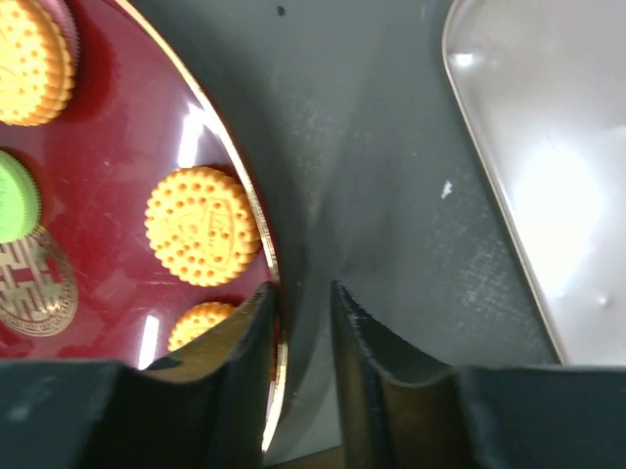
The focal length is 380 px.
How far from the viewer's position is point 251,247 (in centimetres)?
14.2

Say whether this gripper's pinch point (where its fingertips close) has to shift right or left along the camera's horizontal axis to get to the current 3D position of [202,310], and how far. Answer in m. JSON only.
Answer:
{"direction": "left", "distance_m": 0.042}

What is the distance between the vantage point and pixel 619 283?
12.9 cm

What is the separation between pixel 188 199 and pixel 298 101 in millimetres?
54

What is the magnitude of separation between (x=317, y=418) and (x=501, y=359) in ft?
0.280

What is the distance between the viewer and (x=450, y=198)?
0.443 ft

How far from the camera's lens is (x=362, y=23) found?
0.412ft

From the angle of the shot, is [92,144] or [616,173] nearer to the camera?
[616,173]

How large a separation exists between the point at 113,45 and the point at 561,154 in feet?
0.534

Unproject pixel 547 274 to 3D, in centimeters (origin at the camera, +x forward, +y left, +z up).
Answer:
(13.3, -8.2, -1.3)

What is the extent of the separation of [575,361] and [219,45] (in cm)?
17.4

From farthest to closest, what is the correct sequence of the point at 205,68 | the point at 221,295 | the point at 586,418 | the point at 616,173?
the point at 221,295
the point at 205,68
the point at 616,173
the point at 586,418

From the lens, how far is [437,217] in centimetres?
13.8

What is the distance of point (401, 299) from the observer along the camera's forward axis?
0.493ft

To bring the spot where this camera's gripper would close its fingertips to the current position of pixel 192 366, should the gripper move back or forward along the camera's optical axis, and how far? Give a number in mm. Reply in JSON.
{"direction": "back", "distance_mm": 78}

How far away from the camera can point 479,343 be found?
14.8 cm

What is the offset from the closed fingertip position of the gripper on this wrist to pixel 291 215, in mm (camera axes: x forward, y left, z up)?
(2, 5, 29)

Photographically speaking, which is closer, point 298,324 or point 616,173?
point 616,173

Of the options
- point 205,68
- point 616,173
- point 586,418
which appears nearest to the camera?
point 586,418

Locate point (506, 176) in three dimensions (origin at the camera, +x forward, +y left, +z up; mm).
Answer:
(127, -65, 21)

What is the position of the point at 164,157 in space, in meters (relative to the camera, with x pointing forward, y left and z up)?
(0.151, 0.059, 0.032)

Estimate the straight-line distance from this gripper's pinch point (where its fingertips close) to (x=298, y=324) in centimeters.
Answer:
2.3

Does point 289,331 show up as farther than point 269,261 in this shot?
Yes

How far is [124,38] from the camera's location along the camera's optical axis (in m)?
0.141

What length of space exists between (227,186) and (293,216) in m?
0.028

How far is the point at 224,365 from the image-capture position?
7.2cm
